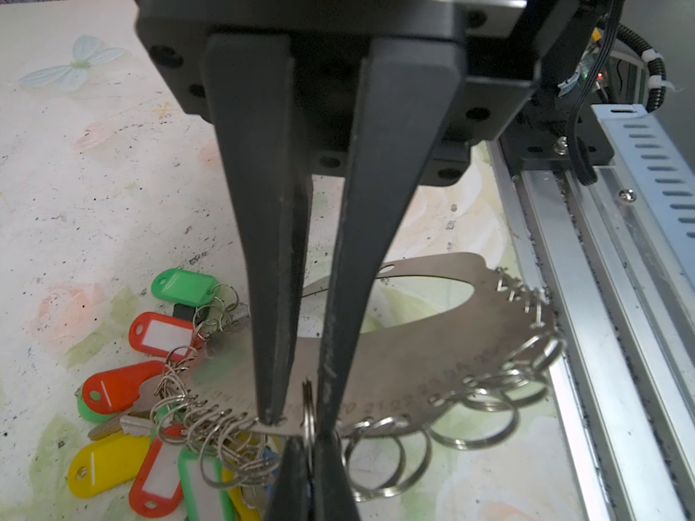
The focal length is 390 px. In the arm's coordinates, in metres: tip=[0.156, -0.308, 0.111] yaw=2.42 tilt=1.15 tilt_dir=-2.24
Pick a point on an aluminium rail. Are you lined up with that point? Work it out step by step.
Aluminium rail: at (610, 325)
Going straight down, the gripper lands at: (335, 512)
Error right in the image ~ 0.155 m
Error up in the image ~ 0.079 m
Image right, in the arm's axes = (cos(yaw), sin(yaw)) = (cos(2.42), sin(2.42)) = (-0.751, 0.661)
Image up, in the arm's axes = (-sin(yaw), cos(yaw)) = (-0.661, -0.751)
Move = error right * image right + error up * image up = 0.155 * (-0.751, 0.661) + 0.079 * (-0.661, -0.751) = (-0.169, 0.043) m
New position = tip + move = (0.156, -0.308) + (-0.169, 0.043) = (-0.013, -0.265) m
Length of the move = sqrt((-0.169)**2 + 0.043**2) = 0.174 m
Lined up (within 0.02 m)? 0.174 >= 0.02, so no
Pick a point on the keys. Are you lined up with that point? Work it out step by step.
Keys: at (158, 445)
Going straight down, the gripper lands at: (335, 512)
Error right in the image ~ -0.081 m
Error up in the image ~ 0.025 m
Image right, in the arm's axes = (cos(yaw), sin(yaw)) = (cos(2.42), sin(2.42)) = (-0.751, 0.661)
Image up, in the arm's axes = (-sin(yaw), cos(yaw)) = (-0.661, -0.751)
Move = error right * image right + error up * image up = -0.081 * (-0.751, 0.661) + 0.025 * (-0.661, -0.751) = (0.044, -0.072) m
New position = tip + move = (0.156, -0.308) + (0.044, -0.072) = (0.200, -0.380) m
Length of the move = sqrt(0.044**2 + (-0.072)**2) = 0.084 m
Lined up (within 0.02 m)? 0.084 >= 0.02, so no
